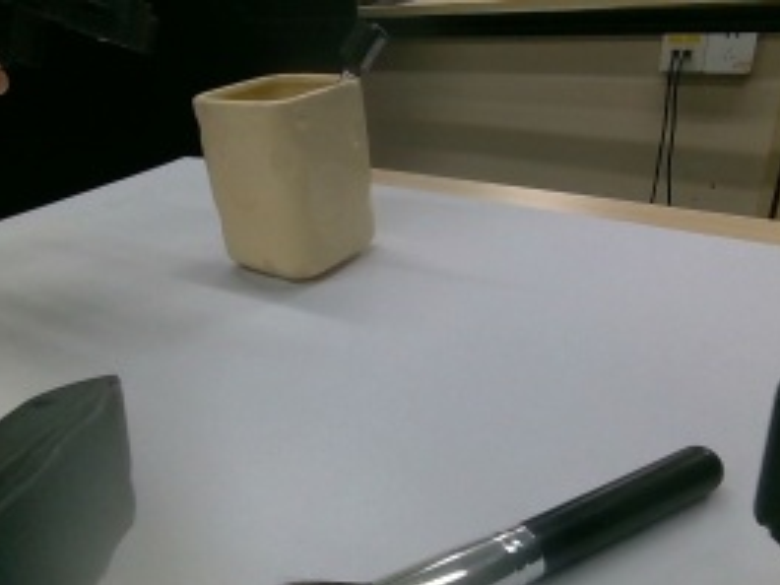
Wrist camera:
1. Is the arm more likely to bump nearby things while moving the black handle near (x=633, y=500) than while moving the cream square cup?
no
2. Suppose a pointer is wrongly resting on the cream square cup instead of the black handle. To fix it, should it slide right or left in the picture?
right
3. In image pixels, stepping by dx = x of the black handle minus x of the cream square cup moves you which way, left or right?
right
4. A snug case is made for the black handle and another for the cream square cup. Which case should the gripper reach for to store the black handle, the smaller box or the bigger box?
the smaller box
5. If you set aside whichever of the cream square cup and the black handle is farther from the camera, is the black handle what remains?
yes
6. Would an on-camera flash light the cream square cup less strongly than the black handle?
yes
